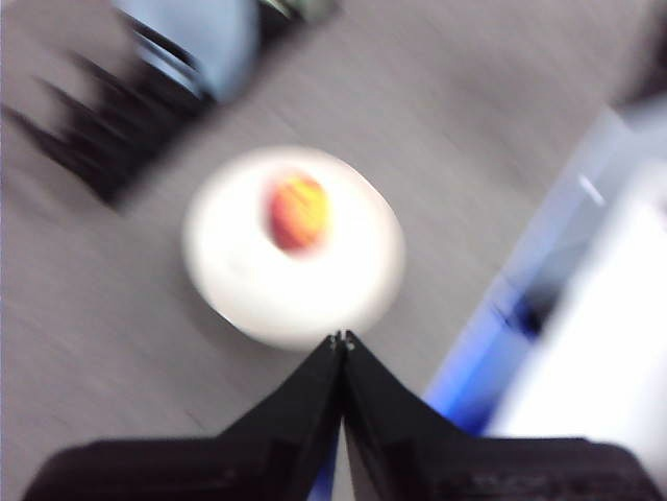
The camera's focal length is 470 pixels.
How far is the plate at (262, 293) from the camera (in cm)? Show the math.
True size ≈ 20.2 cm
Opposite edges: (232, 324), (356, 171)
Apparent size = √((356 − 232)² + (324 − 171)²) = 197 px
Depth = focal length × true size / apparent size = 470 × 20.2 / 197 = 48.2 cm
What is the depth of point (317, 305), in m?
0.455
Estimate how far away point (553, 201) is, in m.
0.505
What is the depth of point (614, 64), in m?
0.589
